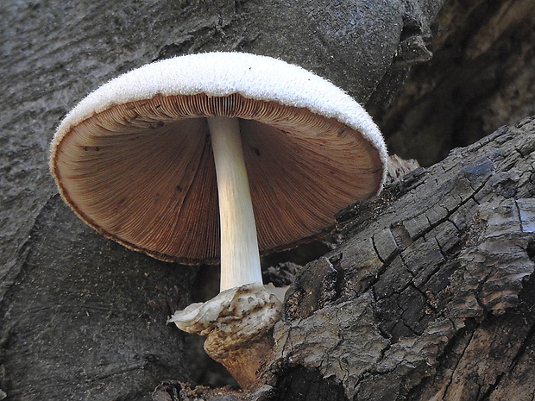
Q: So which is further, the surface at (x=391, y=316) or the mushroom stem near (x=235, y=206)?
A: The mushroom stem near (x=235, y=206) sits farther back.
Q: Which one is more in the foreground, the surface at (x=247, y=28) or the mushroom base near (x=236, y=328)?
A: Closer: the mushroom base near (x=236, y=328)
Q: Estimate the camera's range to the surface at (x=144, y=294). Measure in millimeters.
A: It's about 335 millimeters away.
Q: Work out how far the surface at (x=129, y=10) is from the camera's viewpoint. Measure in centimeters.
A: 34.3 centimeters from the camera.
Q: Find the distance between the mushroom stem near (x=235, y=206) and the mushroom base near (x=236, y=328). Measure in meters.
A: Best guess: 0.057 meters.
